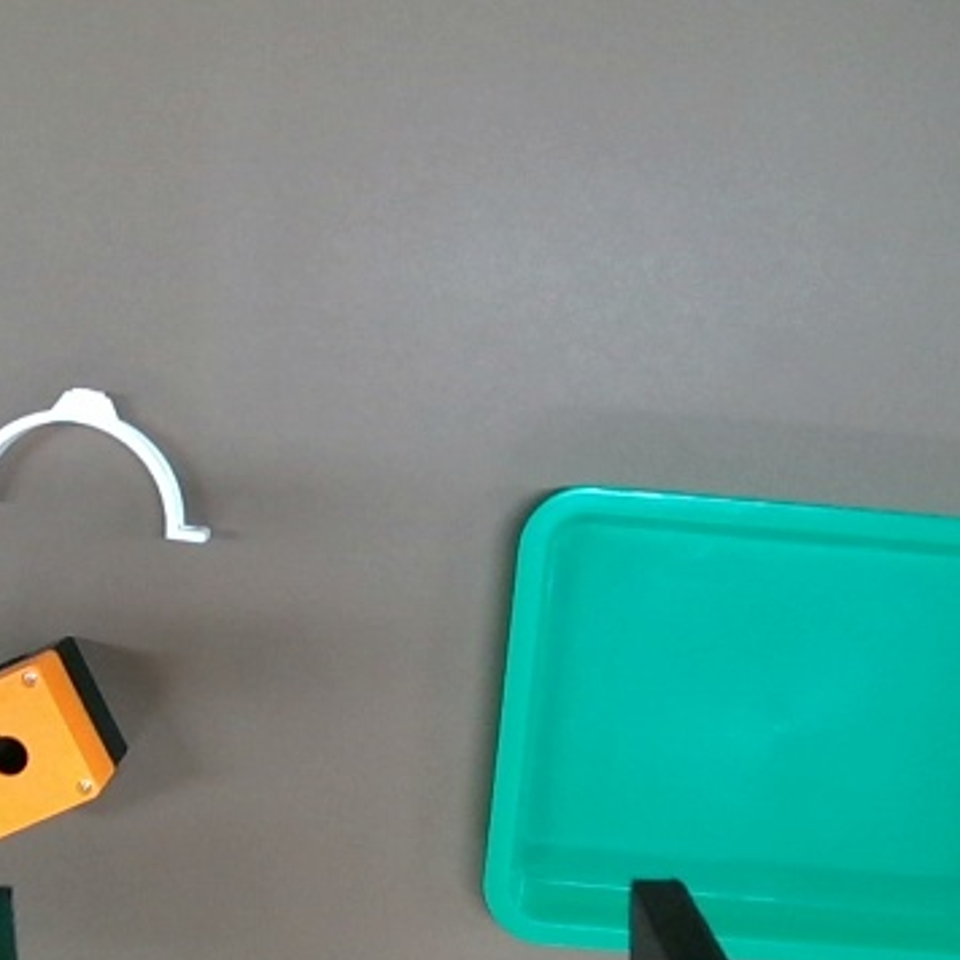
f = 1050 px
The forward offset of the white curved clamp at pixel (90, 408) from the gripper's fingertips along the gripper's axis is 42 centimetres.
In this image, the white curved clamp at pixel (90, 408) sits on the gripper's left.
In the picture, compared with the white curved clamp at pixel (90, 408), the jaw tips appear lower.
